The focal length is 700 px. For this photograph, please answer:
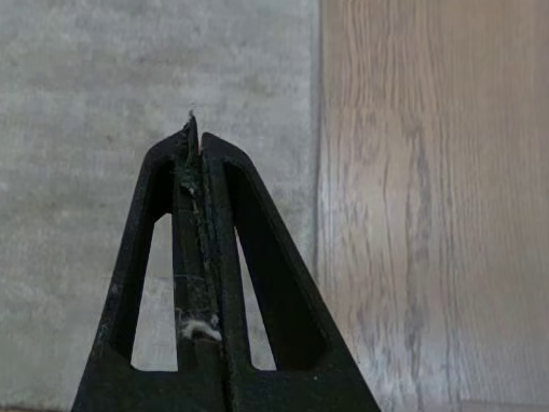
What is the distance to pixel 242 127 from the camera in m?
0.73

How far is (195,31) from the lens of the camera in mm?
761

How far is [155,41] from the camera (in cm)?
74.9

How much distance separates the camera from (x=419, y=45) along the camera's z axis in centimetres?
81.8

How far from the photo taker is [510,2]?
85.6 cm

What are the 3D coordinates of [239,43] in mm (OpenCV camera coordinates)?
(-41, -177, 767)

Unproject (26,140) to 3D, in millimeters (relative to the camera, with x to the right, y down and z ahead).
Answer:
(-259, -67, 692)

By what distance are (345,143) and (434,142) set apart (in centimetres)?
9.5

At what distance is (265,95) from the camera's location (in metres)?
0.76

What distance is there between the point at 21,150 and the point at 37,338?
194 mm

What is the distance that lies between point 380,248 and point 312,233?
7.1 centimetres

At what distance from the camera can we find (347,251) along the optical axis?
29.04 inches

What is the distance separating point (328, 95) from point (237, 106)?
10.2 cm

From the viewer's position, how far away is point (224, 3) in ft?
2.55

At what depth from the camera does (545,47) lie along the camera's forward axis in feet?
2.78

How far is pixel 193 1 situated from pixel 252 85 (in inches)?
4.70

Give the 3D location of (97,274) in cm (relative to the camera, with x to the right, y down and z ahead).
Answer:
(-17.6, 6.9, 67.3)
